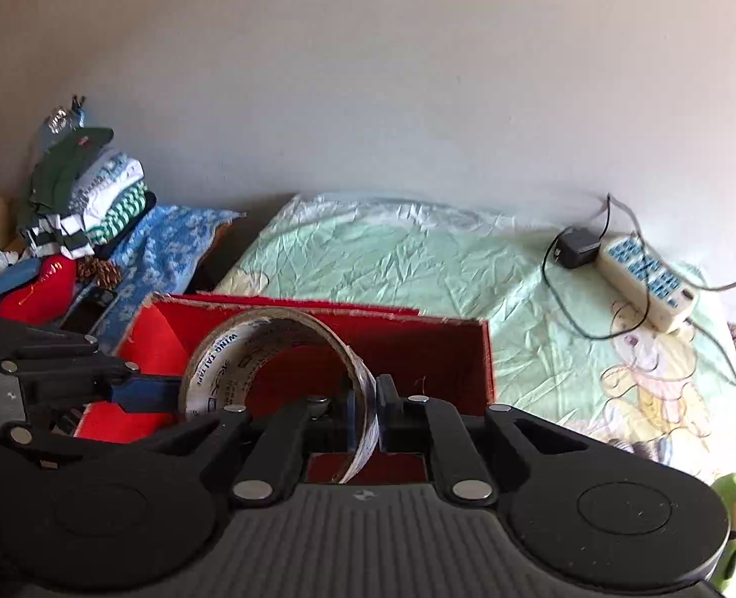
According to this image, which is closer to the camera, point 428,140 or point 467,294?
point 467,294

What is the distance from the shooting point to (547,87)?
0.41 m

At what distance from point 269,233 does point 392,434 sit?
0.52 m

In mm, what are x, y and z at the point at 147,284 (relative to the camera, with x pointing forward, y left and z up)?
(518, 348, 21)

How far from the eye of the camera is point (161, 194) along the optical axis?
761 millimetres

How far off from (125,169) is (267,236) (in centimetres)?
33.9

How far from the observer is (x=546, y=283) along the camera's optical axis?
46.8cm

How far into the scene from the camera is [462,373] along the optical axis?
0.990 feet

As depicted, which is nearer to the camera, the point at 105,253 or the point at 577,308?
the point at 577,308

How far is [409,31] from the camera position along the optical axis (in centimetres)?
41.0

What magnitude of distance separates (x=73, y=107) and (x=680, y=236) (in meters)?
1.29

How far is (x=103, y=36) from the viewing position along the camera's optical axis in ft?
1.59

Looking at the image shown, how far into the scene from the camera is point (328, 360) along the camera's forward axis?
313mm

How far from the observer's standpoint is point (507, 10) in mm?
348

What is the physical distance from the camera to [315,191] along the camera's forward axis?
64.4 centimetres

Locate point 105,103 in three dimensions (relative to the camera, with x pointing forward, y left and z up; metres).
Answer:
(0.610, 0.601, 0.443)

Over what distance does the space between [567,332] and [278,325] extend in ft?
1.26

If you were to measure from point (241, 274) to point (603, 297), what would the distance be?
0.50 meters

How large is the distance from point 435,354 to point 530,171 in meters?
0.36

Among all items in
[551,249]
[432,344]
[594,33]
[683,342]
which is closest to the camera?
[432,344]

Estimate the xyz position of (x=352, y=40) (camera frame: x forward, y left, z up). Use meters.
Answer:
(0.440, 0.021, 0.366)

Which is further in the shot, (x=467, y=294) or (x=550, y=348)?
(x=467, y=294)

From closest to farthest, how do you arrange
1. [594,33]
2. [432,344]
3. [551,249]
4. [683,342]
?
[432,344] < [594,33] < [683,342] < [551,249]
